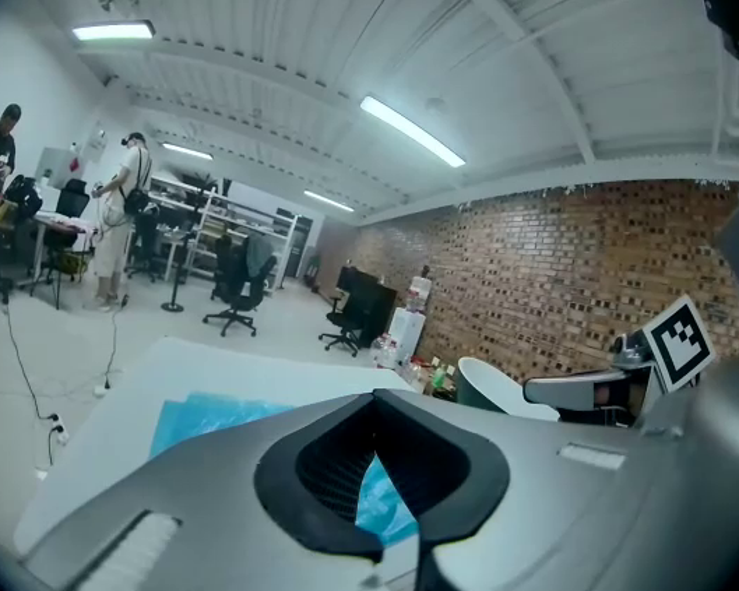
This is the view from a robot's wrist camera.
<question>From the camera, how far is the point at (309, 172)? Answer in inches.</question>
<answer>146.9 inches.</answer>
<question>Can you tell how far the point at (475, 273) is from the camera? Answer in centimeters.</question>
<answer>217.2 centimeters.</answer>
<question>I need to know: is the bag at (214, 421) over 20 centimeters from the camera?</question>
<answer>Yep.</answer>
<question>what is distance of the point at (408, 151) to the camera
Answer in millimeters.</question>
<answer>2358 millimeters.</answer>
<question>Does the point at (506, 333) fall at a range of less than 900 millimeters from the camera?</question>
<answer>Nope.</answer>
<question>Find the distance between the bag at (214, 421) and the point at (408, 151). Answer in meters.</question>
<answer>3.042 meters.</answer>
